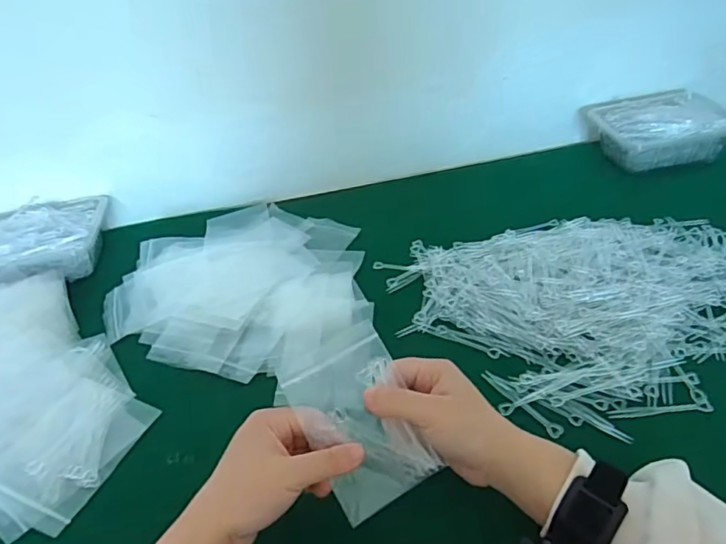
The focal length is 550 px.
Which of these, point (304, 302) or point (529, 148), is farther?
point (529, 148)

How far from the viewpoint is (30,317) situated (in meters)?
0.563

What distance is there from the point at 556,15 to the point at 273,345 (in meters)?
0.616

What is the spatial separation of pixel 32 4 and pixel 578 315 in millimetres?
790

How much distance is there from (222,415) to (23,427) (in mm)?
160

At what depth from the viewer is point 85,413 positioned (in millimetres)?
506

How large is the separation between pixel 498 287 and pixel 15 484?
45.1 centimetres

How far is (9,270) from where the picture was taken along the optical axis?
0.626 m

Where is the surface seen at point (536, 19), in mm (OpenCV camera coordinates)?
(248, -360, 772)

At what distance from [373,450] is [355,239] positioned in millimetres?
329

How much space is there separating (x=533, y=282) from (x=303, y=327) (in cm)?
23.8

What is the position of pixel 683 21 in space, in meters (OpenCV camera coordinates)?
(0.468, -0.366, 0.770)

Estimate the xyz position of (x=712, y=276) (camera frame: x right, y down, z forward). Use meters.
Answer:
(0.358, 0.005, 0.539)

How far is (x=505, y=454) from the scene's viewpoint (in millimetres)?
366

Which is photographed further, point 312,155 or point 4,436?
point 312,155

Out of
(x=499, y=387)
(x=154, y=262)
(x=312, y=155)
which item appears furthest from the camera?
(x=312, y=155)

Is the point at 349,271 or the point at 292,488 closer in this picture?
the point at 292,488

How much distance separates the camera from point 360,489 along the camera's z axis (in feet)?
1.275

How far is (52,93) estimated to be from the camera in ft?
2.624

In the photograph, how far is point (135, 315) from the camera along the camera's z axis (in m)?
0.610

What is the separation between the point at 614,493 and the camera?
33.2 centimetres

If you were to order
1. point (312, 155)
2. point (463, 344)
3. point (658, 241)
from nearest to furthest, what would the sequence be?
1. point (463, 344)
2. point (658, 241)
3. point (312, 155)

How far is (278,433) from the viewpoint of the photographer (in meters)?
0.389
